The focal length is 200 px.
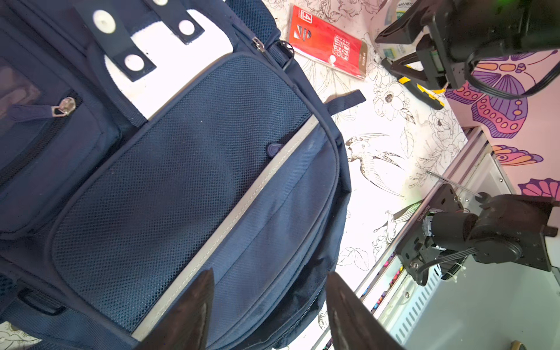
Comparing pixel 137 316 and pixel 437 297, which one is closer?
pixel 137 316

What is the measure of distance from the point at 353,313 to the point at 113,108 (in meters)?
0.206

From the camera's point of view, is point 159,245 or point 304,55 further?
point 304,55

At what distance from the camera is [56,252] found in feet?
0.461

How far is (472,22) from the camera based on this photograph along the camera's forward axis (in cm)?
19.5

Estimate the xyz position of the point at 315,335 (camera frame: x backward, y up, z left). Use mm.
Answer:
(-284, -223, -67)

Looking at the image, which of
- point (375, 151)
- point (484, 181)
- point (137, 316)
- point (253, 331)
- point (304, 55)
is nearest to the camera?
point (137, 316)

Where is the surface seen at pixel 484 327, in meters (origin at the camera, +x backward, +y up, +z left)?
(-0.401, -0.298, -0.440)

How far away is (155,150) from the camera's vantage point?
0.163m

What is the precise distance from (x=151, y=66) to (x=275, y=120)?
119mm

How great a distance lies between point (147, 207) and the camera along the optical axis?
15.8 cm

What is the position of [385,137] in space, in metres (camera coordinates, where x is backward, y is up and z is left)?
(-0.378, 0.060, -0.226)

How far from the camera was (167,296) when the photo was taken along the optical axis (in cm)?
15.4

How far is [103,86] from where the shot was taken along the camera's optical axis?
0.515 ft

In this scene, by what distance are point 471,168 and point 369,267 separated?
36.3 cm

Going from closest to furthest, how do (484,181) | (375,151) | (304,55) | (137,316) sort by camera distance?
(137,316)
(304,55)
(375,151)
(484,181)

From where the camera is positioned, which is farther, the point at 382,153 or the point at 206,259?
the point at 382,153

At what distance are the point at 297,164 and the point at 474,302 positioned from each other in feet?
1.704

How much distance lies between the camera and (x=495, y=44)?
0.611 feet

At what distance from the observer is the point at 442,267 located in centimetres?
38.4

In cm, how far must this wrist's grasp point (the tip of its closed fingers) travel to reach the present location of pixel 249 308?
9.2

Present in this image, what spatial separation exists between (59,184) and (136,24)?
14.2 centimetres

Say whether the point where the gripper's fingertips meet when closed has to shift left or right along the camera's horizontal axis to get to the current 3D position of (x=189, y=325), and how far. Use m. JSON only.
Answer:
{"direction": "left", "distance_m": 0.025}

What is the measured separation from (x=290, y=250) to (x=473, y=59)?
26.7 cm

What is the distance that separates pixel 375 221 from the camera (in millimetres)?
346

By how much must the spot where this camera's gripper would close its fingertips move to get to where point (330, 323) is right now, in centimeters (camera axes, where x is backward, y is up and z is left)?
(-0.2, -1.9, -3.1)

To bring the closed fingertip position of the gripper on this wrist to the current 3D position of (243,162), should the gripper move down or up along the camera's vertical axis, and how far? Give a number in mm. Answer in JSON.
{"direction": "up", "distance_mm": 58}
